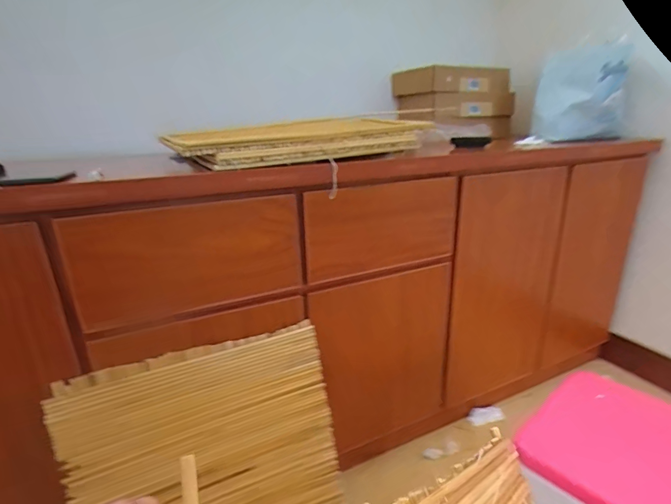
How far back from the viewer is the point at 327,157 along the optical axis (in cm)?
73.8

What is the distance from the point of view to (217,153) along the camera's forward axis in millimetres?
664

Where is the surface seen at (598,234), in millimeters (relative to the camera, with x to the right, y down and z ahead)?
(795, -53, 1144)

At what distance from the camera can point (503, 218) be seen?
37.04 inches

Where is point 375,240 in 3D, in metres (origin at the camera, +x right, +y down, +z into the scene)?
(0.089, -0.026, 0.837)

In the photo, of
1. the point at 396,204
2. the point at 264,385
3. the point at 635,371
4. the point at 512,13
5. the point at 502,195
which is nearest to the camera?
the point at 264,385

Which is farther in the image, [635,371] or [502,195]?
[635,371]

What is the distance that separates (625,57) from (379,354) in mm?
1048

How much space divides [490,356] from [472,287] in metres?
0.226

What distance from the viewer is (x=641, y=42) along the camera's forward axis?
101.4 centimetres

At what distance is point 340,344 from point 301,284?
0.183 metres

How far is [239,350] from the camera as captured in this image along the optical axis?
0.743 meters

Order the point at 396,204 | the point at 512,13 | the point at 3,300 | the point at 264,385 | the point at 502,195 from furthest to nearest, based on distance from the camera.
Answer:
the point at 512,13 > the point at 502,195 > the point at 396,204 > the point at 264,385 > the point at 3,300

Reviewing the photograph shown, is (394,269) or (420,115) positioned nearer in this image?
(394,269)

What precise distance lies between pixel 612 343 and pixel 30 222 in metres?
1.703

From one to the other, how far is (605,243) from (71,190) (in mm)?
1362

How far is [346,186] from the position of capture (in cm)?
76.2

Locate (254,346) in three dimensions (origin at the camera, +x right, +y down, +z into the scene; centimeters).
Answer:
(-16.2, 18.7, 75.3)

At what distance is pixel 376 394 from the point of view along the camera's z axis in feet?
3.015

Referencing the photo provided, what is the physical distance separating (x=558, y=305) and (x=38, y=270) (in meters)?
1.291

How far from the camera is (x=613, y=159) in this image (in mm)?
1052

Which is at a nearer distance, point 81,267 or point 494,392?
point 81,267

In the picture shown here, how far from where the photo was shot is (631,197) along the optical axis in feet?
3.742
